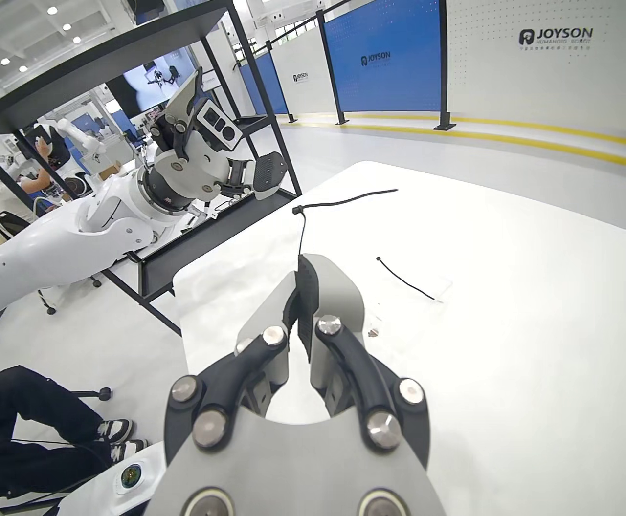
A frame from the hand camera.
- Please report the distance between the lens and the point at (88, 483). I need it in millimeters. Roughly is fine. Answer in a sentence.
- From the viewpoint of this photo, the point at (88, 483) is 465 millimeters away.
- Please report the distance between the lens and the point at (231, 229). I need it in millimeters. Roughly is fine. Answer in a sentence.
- From the viewpoint of this photo, the point at (231, 229) is 926 millimeters away.
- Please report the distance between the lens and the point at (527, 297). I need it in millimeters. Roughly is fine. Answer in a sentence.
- From the viewpoint of this photo, the point at (527, 297) is 262 millimeters away.
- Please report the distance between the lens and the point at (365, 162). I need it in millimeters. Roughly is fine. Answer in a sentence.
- From the viewpoint of this photo, the point at (365, 162) is 632 millimeters away.
